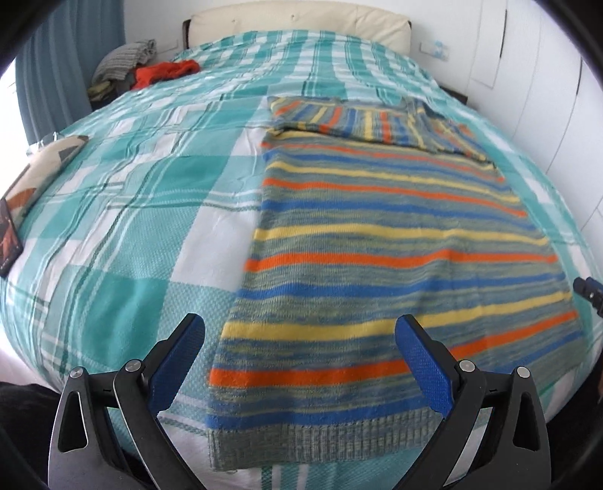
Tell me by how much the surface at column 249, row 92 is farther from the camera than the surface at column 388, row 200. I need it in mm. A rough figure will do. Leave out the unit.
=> 216
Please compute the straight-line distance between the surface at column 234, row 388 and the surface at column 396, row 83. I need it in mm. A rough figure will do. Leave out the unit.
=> 1030
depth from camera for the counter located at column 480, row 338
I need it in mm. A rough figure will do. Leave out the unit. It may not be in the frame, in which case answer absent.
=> absent
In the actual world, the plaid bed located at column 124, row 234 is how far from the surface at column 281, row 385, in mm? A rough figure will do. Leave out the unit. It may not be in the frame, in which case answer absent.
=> 183
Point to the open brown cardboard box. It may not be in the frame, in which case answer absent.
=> absent
